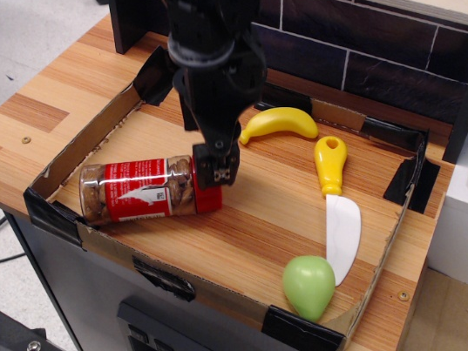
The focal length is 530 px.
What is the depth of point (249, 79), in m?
0.329
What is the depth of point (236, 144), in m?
0.344
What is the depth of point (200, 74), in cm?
31.2
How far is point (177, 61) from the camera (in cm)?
30.3
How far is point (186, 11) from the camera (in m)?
0.281
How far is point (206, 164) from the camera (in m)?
0.341
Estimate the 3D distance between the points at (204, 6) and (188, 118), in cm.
14.5
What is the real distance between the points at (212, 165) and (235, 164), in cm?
1.7
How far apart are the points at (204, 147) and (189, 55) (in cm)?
6.4
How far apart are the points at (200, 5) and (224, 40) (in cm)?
3.0
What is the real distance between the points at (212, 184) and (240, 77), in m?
0.092
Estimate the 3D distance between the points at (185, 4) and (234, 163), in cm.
11.3
